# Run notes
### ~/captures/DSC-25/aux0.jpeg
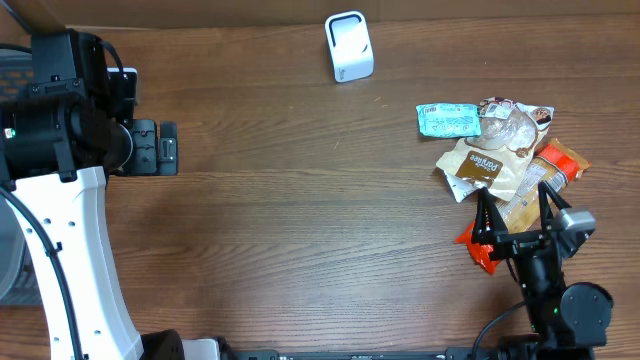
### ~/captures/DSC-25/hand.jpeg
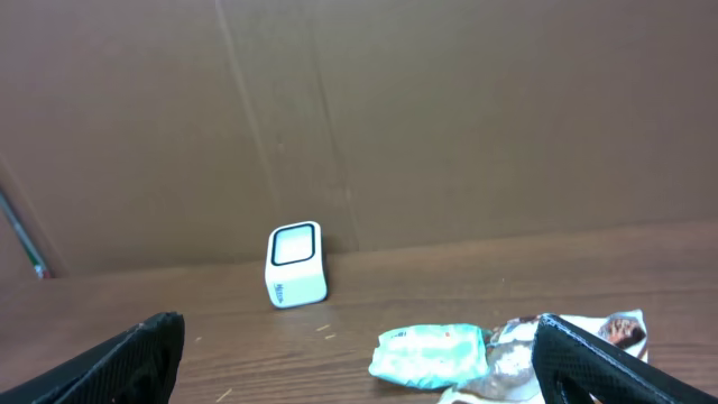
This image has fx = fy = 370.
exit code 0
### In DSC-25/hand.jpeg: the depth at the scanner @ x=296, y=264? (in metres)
The camera is separated from the scanner @ x=296, y=264 by 0.562 meters.

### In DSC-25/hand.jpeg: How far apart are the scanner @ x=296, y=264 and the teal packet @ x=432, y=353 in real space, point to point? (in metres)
Going straight from the scanner @ x=296, y=264 to the teal packet @ x=432, y=353 covers 0.253 meters.

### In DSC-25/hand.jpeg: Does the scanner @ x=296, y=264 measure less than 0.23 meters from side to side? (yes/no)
Yes

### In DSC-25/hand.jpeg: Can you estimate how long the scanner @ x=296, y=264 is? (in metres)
The physical length of the scanner @ x=296, y=264 comes to roughly 0.139 meters.

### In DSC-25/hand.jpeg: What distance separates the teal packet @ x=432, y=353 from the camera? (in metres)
The z-distance from the camera to the teal packet @ x=432, y=353 is 0.390 meters.

